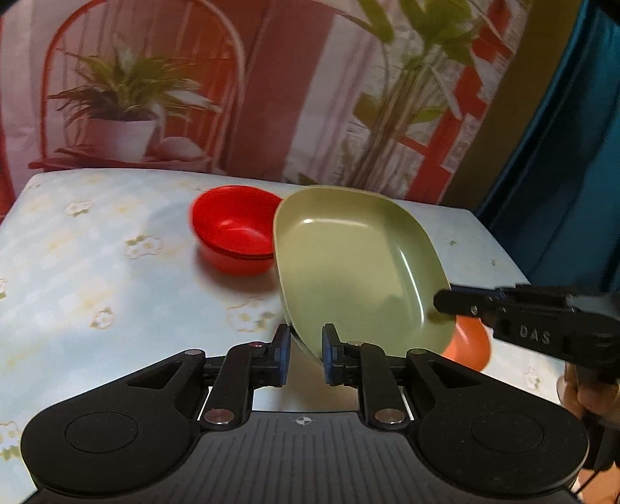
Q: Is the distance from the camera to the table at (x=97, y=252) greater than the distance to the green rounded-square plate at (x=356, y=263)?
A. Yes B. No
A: A
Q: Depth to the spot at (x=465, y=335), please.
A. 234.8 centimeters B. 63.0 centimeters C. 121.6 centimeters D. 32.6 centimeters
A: D
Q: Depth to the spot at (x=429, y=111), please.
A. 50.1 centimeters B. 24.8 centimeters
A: A
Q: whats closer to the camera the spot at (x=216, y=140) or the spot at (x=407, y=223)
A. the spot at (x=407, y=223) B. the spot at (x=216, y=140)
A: A
